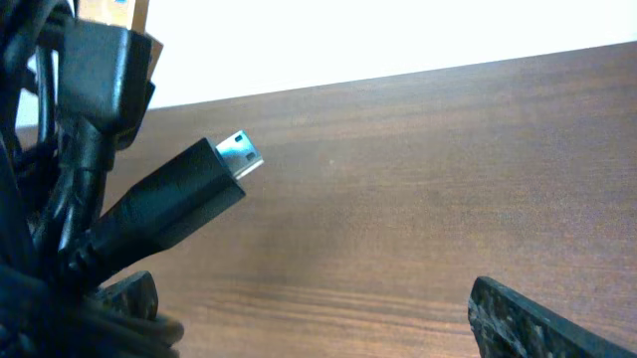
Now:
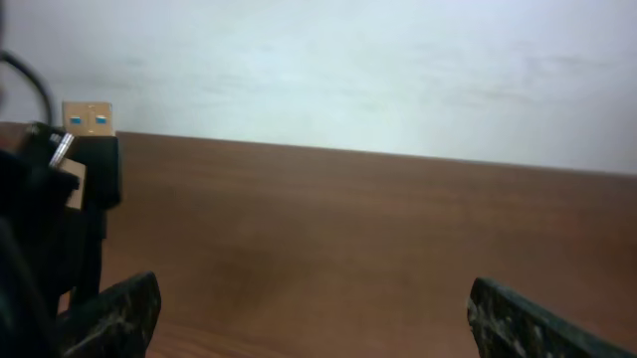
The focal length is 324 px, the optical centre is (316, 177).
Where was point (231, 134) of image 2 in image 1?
[230, 90]
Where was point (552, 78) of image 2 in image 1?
out of view
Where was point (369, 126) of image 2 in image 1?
[370, 47]
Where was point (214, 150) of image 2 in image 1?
[217, 110]
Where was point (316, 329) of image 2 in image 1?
[349, 261]
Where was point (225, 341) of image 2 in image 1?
[263, 287]
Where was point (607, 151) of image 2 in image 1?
out of view
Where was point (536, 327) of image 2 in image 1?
on the gripper
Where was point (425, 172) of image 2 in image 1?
[439, 84]
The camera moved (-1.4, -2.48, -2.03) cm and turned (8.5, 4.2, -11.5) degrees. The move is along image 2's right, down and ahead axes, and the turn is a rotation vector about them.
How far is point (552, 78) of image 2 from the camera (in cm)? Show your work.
Same point in image 1: out of view, so can't triangulate
Depth ≈ 46.4 cm
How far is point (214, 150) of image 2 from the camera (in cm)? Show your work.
Same point in image 1: (217, 110)
Lens distortion: small
With the camera's turn undone = (217, 110) rotated by (-8.5, -4.2, 11.5) degrees = (204, 137)
Parallax in y = 137 - 150 = -13 px
Pixels from centre = 137 - 177 = -40 px
Depth = (focal length × move down - pixels from centre × move ahead) / parallax = (324 × (-2.48) - (-40) × (-2.03)) / (-13) = (-803.52 - 81.2) / (-13) = -884.72 / (-13) = 68.1 cm
